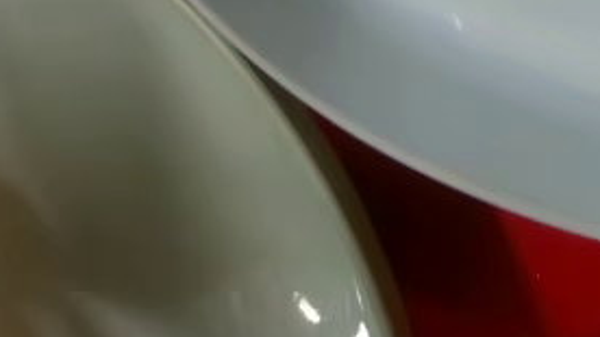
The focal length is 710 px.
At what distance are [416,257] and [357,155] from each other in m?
0.019

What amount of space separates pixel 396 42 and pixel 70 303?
101mm

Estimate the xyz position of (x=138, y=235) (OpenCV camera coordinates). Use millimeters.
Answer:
(-31, 13, 140)

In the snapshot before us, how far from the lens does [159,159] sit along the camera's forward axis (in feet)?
0.430

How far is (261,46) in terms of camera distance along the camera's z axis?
0.091 m

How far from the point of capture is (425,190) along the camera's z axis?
0.109 metres

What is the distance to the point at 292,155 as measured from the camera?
4.48 inches

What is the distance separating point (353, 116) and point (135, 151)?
0.196 feet

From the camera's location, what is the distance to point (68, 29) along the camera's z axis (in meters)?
0.133

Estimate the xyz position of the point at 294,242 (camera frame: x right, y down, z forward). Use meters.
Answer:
(-0.001, 0.012, 0.120)

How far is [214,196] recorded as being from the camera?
12.7 cm

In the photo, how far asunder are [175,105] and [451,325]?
0.196 ft

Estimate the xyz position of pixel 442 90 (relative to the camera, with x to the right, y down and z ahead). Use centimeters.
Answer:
(1.9, -1.0, 9.1)

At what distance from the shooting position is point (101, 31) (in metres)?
0.129

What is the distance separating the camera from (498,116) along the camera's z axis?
0.288 ft

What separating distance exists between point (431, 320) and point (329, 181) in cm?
2.9

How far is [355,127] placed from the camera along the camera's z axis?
0.087 metres
